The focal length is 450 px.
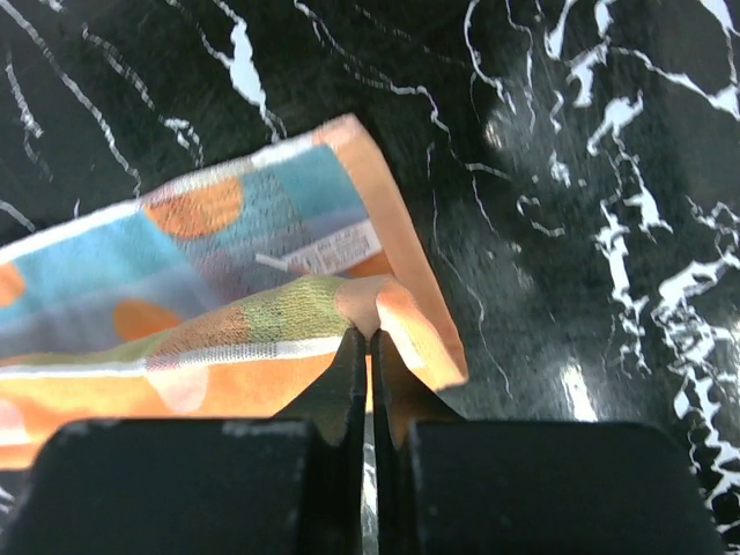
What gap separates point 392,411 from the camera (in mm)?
82

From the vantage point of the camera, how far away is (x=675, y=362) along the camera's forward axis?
205 mm

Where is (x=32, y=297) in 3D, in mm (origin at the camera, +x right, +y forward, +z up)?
(-176, 231, -8)

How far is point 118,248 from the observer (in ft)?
0.695

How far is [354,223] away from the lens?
0.626ft

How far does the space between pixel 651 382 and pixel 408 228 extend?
5.42 inches

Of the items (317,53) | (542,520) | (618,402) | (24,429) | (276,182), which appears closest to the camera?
(542,520)

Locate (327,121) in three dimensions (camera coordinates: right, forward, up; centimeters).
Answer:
(-1.8, 17.4, 6.2)

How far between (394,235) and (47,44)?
15.4 centimetres

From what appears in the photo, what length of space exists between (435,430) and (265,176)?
0.169 m

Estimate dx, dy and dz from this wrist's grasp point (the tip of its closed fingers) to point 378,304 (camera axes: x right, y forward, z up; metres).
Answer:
(0.003, 0.006, 0.012)

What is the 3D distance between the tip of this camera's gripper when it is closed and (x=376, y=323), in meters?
0.008

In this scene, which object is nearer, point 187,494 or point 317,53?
point 187,494

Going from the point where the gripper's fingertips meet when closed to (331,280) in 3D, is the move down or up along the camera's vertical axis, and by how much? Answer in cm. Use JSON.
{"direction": "up", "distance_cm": 2.0}

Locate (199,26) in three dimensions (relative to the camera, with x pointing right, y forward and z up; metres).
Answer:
(-0.064, 0.163, 0.093)

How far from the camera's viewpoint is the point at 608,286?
0.627 feet

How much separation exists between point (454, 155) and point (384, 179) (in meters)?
0.029

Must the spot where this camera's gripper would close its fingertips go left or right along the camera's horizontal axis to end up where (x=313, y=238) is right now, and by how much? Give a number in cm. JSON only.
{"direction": "left", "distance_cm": 2.5}

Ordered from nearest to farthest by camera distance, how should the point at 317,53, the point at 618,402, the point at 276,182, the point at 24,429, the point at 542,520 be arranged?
the point at 542,520
the point at 317,53
the point at 276,182
the point at 618,402
the point at 24,429

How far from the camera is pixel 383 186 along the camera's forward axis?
182 millimetres

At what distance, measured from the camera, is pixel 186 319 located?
22.5 centimetres

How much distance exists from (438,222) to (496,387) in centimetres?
9.3

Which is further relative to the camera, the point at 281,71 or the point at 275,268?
the point at 275,268

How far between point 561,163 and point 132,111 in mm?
171

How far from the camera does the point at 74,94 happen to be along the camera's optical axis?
0.597 ft

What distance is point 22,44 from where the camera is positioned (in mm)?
175

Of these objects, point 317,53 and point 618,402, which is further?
point 618,402
